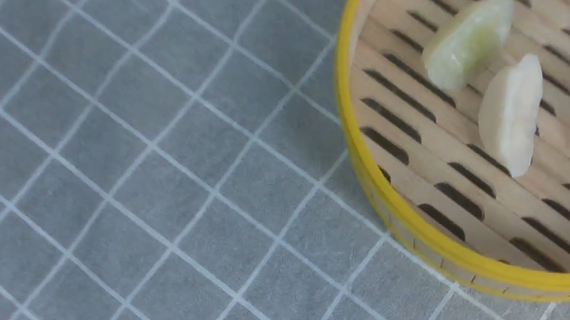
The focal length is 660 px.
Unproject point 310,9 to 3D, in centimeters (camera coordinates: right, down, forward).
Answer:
(1.5, -9.0, 40.3)

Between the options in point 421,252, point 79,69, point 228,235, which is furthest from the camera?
point 79,69

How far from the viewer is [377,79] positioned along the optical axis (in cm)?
35.7

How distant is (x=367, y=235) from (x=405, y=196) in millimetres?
41

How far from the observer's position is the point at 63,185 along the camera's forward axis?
409mm

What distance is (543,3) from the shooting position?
351 mm

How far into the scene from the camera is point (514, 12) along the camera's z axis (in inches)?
13.78

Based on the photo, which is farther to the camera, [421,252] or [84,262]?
[84,262]

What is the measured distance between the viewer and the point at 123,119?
41.2 centimetres

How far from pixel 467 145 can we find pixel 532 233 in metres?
0.06

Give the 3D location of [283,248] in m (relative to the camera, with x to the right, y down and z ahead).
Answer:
(-0.001, 0.049, 0.370)

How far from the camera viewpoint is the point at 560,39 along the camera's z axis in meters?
0.34

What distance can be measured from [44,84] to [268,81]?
5.41 inches

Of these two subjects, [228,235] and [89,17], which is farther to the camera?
[89,17]

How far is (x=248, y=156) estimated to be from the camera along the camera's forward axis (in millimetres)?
389

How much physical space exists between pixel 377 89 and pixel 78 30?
195 millimetres

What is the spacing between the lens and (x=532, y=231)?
0.32m

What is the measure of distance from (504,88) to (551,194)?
0.06m

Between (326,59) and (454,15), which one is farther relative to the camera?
(326,59)

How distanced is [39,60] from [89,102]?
4.4 centimetres

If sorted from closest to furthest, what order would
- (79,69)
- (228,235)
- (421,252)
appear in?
(421,252), (228,235), (79,69)

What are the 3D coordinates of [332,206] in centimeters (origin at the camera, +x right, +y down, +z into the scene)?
(2.6, 2.6, 37.1)

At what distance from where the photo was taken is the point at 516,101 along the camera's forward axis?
320 mm
